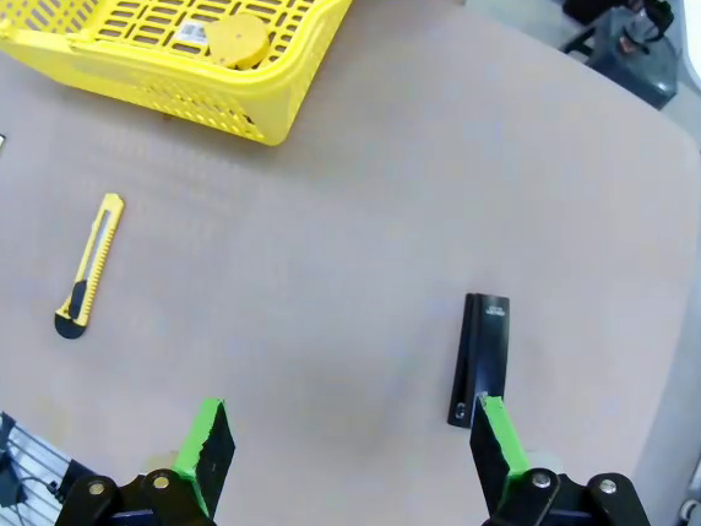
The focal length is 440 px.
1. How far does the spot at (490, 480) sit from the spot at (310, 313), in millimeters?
285mm
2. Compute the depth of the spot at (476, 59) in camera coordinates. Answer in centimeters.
41.5cm
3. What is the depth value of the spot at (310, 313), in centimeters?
38.1cm
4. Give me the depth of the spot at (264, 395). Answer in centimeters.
37.2cm
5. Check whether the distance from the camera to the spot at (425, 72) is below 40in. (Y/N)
Y
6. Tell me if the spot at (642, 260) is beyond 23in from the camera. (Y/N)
N
